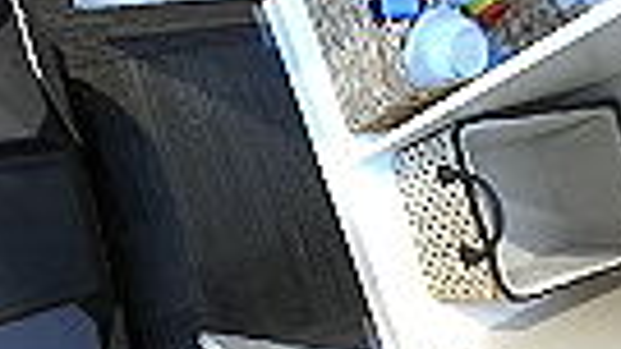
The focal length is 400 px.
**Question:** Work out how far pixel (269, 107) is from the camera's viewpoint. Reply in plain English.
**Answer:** I'd estimate 833 millimetres.

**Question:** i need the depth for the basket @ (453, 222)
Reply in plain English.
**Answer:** About 650 millimetres.

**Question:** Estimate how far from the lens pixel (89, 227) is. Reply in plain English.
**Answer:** That's 483 millimetres.

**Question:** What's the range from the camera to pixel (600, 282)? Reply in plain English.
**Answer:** It's about 734 millimetres away.

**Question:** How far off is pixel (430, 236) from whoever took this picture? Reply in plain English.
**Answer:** Estimated at 706 millimetres.

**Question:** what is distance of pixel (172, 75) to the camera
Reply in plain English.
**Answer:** It's 786 millimetres away.

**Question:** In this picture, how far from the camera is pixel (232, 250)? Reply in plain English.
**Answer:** It's roughly 744 millimetres from the lens.

